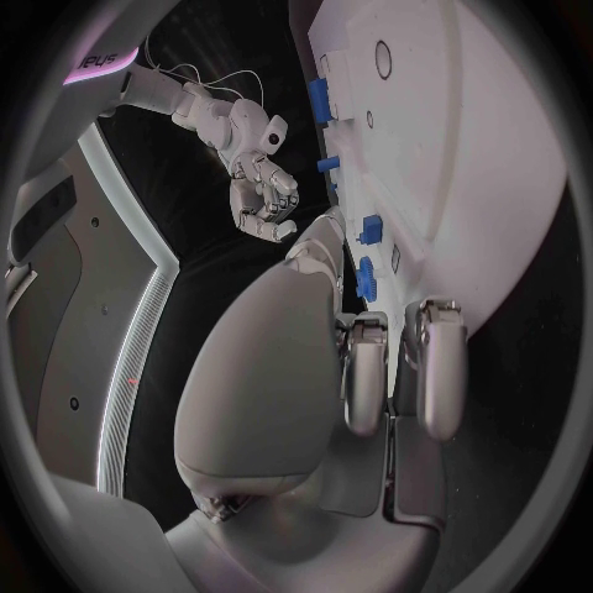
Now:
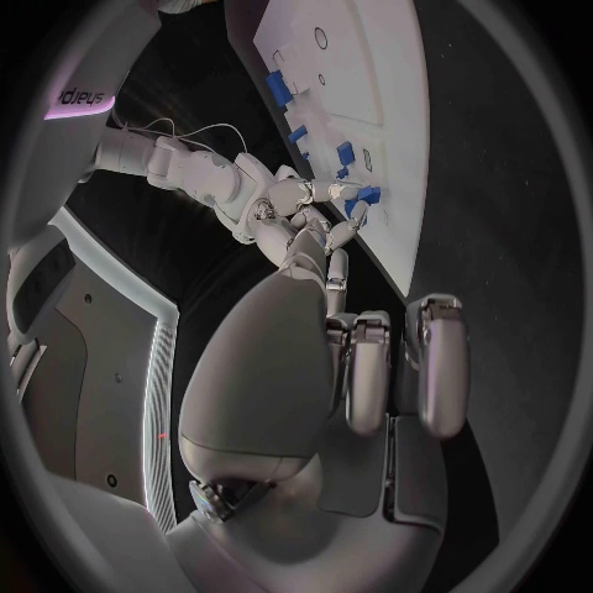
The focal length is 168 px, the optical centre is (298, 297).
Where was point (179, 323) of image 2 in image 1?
[177, 279]
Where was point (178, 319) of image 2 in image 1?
[177, 275]
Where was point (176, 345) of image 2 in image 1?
[168, 298]
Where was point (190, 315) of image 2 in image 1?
[190, 277]
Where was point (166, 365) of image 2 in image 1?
[153, 313]
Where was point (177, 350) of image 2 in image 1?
[168, 303]
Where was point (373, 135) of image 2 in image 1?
[413, 238]
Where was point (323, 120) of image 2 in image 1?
[360, 166]
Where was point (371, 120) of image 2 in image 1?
[417, 223]
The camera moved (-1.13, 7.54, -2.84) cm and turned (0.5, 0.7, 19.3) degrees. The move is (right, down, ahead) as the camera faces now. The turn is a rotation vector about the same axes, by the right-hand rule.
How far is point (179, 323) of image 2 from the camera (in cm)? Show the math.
Match in image 1: (177, 279)
Lens distortion: too large to triangulate
Depth: about 145.1 cm
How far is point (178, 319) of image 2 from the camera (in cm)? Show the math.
Match in image 1: (177, 275)
Lens distortion: too large to triangulate
Depth: about 151.1 cm
